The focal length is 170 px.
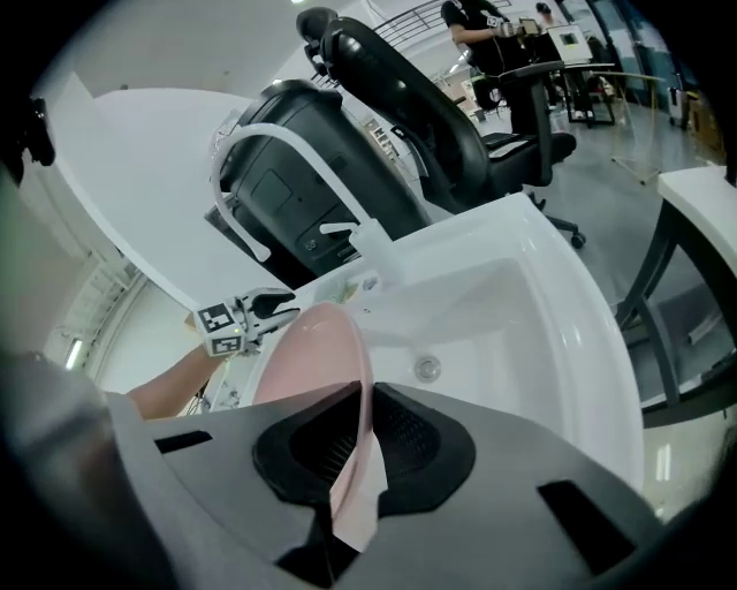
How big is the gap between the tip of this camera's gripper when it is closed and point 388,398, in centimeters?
2.7

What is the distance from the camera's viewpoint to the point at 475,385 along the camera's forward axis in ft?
0.858

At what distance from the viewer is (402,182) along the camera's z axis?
2.016ft

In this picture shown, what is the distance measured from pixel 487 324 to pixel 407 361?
0.641ft

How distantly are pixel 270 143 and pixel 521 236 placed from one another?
2.301ft

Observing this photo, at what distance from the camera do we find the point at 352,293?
0.394m

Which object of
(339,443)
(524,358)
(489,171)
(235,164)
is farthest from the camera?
(235,164)

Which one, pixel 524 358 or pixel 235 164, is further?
pixel 235 164

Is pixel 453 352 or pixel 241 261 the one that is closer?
pixel 453 352

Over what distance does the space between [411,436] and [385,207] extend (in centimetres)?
62.8

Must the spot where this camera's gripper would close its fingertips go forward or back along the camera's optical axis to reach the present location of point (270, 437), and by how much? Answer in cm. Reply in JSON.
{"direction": "back", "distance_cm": 6.2}

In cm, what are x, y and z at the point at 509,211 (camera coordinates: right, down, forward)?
(22.8, -13.3, 22.3)

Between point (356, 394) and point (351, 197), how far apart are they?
0.234 meters

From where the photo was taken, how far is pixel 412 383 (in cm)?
35.0

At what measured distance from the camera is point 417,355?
37.6cm

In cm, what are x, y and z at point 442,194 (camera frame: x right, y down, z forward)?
(25.8, -35.1, 54.1)

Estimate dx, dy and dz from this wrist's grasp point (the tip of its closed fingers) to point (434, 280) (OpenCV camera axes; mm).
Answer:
(111, -73, 162)

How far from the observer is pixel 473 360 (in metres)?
0.286

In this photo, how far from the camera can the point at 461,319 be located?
12.04 inches

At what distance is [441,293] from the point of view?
0.922ft

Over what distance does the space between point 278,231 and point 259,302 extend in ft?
1.497

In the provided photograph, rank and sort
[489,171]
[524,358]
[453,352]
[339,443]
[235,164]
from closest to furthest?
[339,443]
[524,358]
[453,352]
[489,171]
[235,164]

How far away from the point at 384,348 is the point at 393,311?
131 mm

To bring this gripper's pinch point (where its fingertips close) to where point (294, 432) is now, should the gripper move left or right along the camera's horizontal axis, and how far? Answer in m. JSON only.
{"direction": "left", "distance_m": 0.021}

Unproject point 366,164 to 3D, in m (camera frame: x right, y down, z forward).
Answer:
(-0.011, -0.421, 0.491)

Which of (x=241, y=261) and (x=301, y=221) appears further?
(x=301, y=221)

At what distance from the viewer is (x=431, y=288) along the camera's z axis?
0.925 ft
